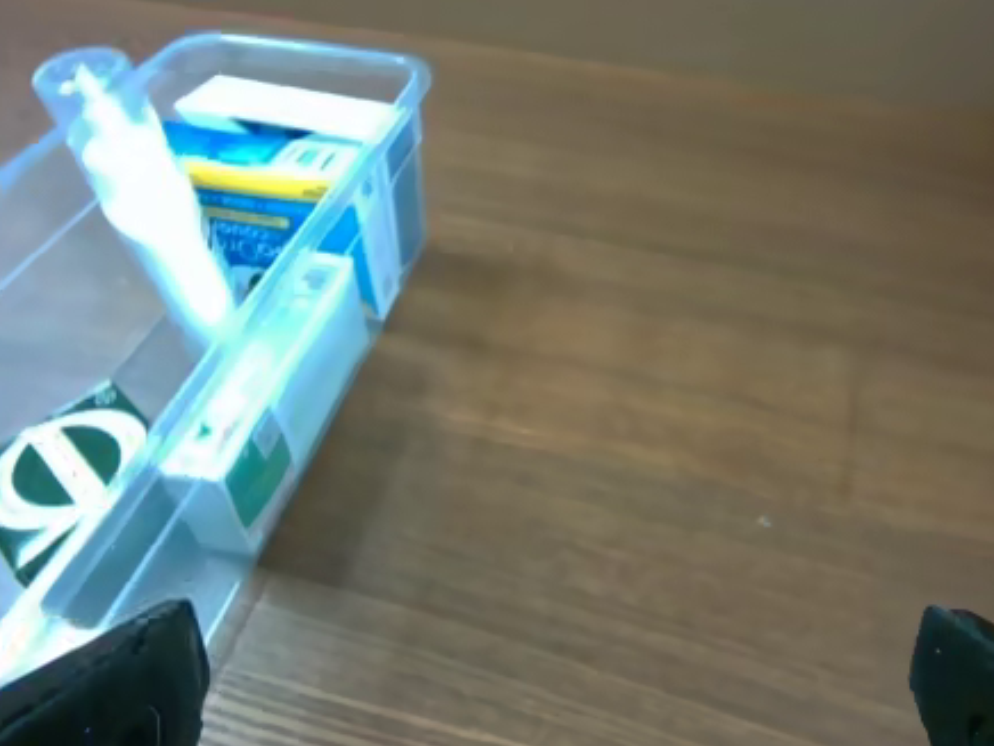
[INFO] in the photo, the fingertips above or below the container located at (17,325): below
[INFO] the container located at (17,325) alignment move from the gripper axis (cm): 24.2 to the left and 4.2 down
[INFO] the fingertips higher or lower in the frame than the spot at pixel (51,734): higher
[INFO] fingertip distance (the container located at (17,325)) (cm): 33.0
